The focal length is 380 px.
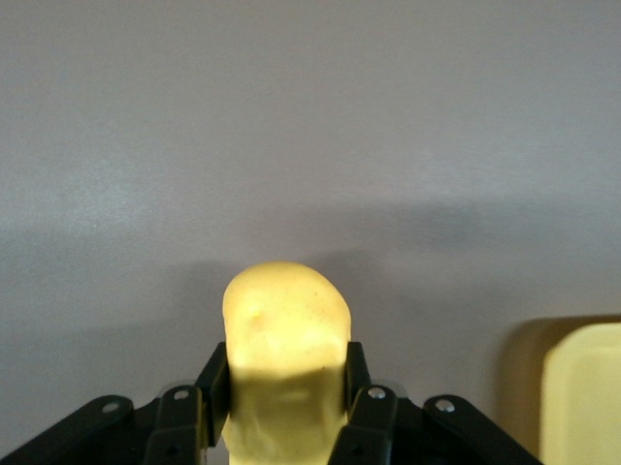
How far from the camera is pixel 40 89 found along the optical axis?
0.206 meters

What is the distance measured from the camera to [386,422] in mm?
100

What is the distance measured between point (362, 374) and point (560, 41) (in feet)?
0.792

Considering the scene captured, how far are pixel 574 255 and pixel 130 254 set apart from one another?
0.897 ft

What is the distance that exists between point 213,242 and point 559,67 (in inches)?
9.42

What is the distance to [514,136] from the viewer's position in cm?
23.3

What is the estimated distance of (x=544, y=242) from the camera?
0.237 m

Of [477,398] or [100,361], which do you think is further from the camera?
[477,398]

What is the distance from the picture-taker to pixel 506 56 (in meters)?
0.230

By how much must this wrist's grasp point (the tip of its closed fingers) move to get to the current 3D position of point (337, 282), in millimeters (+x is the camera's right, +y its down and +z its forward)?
(25, -35, 63)

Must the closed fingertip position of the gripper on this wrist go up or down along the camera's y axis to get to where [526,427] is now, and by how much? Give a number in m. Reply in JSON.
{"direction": "down", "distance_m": 0.060}

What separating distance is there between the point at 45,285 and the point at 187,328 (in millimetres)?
83

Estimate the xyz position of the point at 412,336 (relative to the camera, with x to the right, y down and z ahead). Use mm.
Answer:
(62, 62, 232)

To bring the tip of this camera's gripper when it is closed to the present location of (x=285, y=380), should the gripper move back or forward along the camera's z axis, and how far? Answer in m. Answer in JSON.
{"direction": "back", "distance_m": 0.031}

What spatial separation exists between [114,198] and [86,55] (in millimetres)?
80

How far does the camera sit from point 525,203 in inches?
9.25

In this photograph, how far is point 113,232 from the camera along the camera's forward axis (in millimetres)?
213

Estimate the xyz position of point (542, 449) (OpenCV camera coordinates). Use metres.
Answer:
(0.146, 0.136, 0.236)

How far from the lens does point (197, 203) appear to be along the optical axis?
0.711 feet

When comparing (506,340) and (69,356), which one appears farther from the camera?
(506,340)

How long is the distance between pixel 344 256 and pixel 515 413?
5.93 inches

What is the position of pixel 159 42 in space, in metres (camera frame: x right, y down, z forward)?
(-0.087, -0.110, 0.211)

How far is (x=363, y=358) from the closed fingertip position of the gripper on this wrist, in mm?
39

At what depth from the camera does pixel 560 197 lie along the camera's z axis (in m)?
0.237
